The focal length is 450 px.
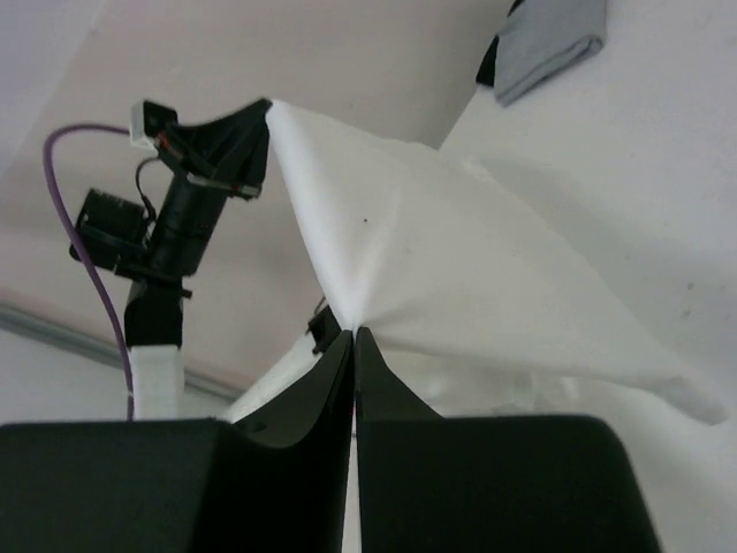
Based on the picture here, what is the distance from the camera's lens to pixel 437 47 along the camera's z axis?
85.6cm

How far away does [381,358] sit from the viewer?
0.115m

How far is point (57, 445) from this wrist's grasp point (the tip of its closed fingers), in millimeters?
118

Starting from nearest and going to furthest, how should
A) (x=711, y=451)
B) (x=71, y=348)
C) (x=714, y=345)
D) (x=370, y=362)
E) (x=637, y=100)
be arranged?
1. (x=370, y=362)
2. (x=711, y=451)
3. (x=714, y=345)
4. (x=637, y=100)
5. (x=71, y=348)

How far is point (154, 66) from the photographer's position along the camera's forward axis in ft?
2.171

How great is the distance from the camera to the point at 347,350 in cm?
12.4

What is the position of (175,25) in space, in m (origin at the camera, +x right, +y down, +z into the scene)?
(-0.286, -0.373, 0.657)

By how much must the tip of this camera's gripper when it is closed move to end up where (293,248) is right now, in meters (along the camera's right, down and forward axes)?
(-0.142, -0.081, 0.712)

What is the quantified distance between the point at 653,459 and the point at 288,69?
728mm

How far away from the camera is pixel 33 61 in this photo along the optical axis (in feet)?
1.935

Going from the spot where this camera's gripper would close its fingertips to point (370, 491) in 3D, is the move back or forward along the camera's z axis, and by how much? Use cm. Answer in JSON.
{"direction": "back", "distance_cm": 11.8}

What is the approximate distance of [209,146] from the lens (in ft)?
1.423

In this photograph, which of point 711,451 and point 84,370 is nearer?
point 711,451

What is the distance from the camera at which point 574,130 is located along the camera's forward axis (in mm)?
608

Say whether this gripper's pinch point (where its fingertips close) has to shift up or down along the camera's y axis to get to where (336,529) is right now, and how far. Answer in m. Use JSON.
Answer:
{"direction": "down", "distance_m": 0.023}

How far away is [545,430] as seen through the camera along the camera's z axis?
0.108ft

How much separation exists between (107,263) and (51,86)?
342mm

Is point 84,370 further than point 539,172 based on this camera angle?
Yes

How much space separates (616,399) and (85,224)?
1.706ft

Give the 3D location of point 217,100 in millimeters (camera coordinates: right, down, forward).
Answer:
(-244, -285, 714)

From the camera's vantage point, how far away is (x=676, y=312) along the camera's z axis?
0.408m

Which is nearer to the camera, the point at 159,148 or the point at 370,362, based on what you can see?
the point at 370,362

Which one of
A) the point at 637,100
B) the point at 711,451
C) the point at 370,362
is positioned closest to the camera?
the point at 370,362

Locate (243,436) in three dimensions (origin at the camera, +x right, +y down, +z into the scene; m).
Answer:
(-0.011, 0.013, 0.038)

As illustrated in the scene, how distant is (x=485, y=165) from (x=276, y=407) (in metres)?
0.702

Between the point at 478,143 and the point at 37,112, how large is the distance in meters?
0.655

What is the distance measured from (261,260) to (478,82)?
1.657 feet
